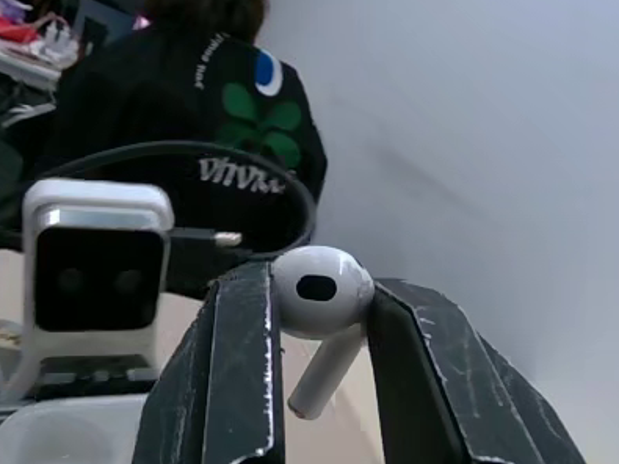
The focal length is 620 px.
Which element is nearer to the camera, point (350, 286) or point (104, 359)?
point (350, 286)

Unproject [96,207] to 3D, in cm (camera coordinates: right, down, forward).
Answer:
(-6.5, -0.7, 18.7)

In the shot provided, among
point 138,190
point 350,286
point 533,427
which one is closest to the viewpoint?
point 533,427

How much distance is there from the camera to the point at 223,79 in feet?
3.353

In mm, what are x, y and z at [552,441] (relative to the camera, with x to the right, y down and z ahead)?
(24, 21, 62)

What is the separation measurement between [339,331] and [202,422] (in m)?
0.044

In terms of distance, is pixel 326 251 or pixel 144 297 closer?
pixel 326 251

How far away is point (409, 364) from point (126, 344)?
0.491ft

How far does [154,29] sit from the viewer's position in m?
1.032

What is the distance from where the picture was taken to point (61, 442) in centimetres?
15.2

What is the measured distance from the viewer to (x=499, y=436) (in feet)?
0.202

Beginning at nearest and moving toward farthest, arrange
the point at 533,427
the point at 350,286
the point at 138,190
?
the point at 533,427, the point at 350,286, the point at 138,190

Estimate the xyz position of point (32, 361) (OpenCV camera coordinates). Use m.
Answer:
(-0.091, 0.042, 0.198)

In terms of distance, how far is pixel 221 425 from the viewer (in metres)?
0.059

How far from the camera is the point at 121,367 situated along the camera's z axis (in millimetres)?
205

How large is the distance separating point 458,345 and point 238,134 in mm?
979

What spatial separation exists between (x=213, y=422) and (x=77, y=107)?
99.2 centimetres

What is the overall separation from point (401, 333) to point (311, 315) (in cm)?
2.2

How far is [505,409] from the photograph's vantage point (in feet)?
0.210

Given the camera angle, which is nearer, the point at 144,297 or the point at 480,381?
the point at 480,381

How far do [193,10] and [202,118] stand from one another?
193 mm

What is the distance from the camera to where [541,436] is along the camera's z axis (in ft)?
0.204

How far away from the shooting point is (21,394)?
0.201 m
